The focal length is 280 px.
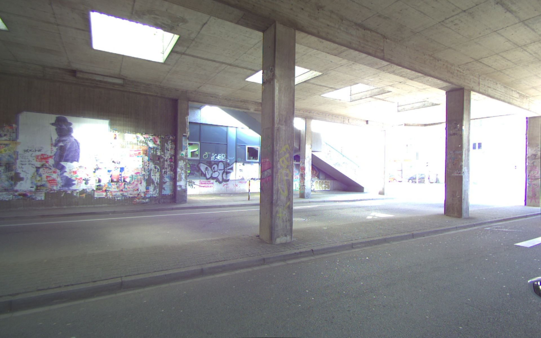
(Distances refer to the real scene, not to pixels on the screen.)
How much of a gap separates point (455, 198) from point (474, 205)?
5.11 meters

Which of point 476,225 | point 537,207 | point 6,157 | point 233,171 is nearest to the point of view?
point 476,225

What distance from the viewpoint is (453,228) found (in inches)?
288

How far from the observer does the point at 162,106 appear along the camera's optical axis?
474 inches

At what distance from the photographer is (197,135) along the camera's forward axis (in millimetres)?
16318

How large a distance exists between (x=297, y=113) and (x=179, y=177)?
24.0ft

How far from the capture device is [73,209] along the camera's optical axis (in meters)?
9.57

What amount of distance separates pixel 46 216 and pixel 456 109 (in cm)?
1354

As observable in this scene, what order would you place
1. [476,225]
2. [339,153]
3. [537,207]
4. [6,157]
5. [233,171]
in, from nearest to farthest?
1. [476,225]
2. [6,157]
3. [537,207]
4. [233,171]
5. [339,153]

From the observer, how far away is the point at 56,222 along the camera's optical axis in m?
7.59

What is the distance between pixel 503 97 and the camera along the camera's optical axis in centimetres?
1068

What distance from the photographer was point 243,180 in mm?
17956

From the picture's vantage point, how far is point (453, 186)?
9055 mm

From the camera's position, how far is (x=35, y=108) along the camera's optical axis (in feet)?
32.5

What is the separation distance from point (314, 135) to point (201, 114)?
685 centimetres

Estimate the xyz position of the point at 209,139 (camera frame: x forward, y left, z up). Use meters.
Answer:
(16.72, 3.78, 1.84)

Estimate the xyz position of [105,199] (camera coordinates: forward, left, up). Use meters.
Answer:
(10.99, 6.62, -1.08)

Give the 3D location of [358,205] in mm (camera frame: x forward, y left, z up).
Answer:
(12228, -3775, -1469)

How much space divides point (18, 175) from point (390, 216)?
1253 cm

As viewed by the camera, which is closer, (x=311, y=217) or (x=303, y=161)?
(x=311, y=217)

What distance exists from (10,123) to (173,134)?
535 cm

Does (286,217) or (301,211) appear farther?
(301,211)
